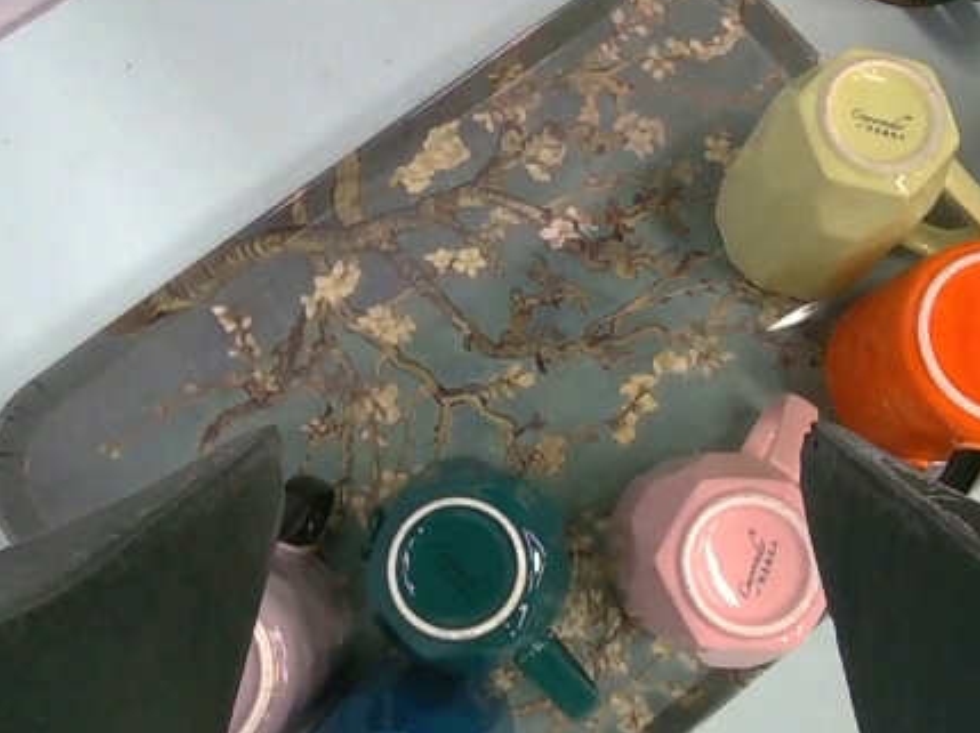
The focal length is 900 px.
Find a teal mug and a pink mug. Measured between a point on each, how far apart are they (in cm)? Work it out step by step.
Teal mug: pixel (469, 549), depth ~ 30.1 cm
Pink mug: pixel (709, 528), depth ~ 30.4 cm
Gap across the image ~ 8.2 cm
Depth gap = 30.4 - 30.1 = 0.3 cm
Straight-line distance = sqrt(gap across the image**2 + depth gap**2) = sqrt(8.2**2 + 0.3**2) = 8.2 cm
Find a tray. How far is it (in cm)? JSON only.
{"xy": [505, 286], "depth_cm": 43.7}
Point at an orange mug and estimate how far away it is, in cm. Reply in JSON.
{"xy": [972, 350], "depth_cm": 34.7}
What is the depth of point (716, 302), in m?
0.435
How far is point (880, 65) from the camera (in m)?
0.342
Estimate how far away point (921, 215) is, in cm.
35.3
